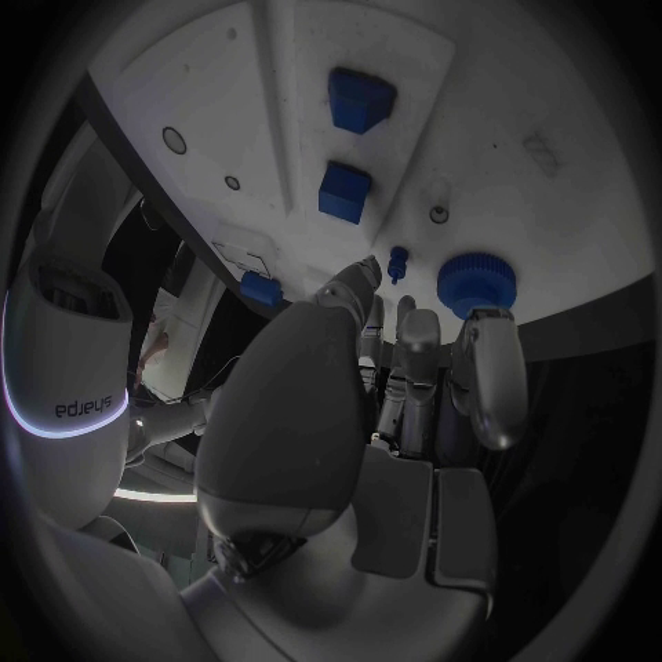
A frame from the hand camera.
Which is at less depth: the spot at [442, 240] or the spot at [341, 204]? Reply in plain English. Depth-wise, of the spot at [442, 240] and the spot at [341, 204], the nearer is the spot at [341, 204].
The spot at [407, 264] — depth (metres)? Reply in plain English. Looking through the camera, the spot at [407, 264] is about 0.141 m away.
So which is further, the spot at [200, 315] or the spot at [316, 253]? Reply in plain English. From the camera's viewpoint, the farther of the spot at [200, 315] and the spot at [316, 253] is the spot at [200, 315].
